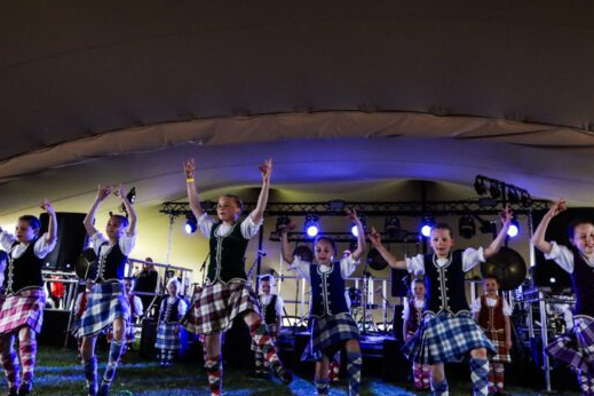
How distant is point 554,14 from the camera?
274 centimetres

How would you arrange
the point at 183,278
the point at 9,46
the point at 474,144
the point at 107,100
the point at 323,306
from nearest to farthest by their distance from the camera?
the point at 9,46 < the point at 107,100 < the point at 323,306 < the point at 474,144 < the point at 183,278

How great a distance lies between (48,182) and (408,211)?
980 cm

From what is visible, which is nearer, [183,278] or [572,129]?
[572,129]

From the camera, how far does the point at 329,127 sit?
167 inches

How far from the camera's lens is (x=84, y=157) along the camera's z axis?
457 centimetres

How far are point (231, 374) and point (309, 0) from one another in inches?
257

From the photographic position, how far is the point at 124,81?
370 centimetres

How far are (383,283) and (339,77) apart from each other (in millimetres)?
12811

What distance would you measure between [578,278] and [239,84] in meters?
3.16

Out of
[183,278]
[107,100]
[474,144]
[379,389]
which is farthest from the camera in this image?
[183,278]

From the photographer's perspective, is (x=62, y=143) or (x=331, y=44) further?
(x=62, y=143)

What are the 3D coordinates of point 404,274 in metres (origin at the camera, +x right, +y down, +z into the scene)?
(2.68, 1.85, 11.60)

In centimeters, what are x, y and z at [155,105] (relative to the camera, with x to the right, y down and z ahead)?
(-124, -81, 402)

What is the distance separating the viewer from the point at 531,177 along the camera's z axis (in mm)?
10527

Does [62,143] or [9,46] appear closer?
[9,46]

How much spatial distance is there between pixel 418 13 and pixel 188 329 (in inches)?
129

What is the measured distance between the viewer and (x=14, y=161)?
440 centimetres

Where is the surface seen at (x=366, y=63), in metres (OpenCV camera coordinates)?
(0.54, -1.05, 3.50)

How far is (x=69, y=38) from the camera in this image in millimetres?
3201

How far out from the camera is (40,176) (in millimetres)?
8561

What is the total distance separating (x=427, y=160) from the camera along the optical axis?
11.1 meters

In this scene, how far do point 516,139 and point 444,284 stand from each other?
144 centimetres
